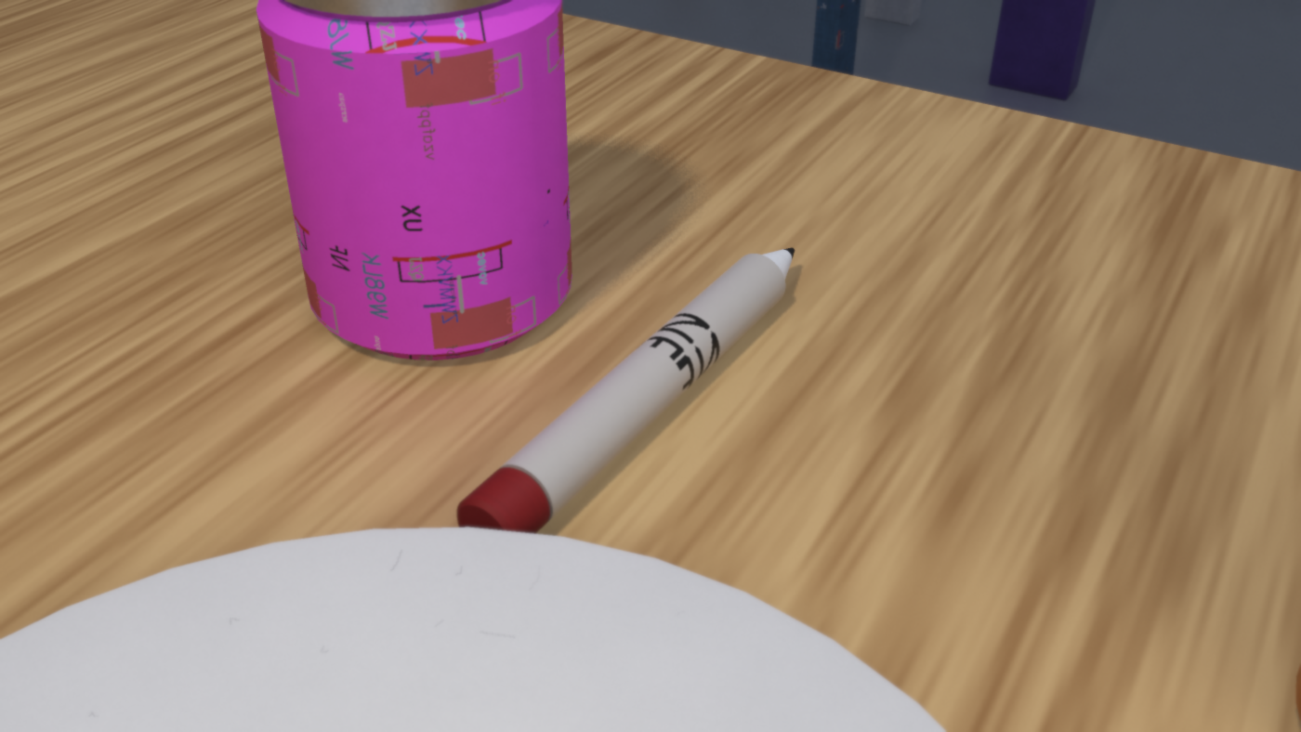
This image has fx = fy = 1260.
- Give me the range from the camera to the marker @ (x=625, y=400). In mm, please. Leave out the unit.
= 281
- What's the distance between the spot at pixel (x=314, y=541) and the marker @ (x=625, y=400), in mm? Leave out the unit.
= 76
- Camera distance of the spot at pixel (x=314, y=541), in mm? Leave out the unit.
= 243
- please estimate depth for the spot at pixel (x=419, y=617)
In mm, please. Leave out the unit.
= 231
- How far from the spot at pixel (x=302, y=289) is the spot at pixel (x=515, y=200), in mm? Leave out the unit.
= 83
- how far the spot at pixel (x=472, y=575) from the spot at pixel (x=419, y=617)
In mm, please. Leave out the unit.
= 13
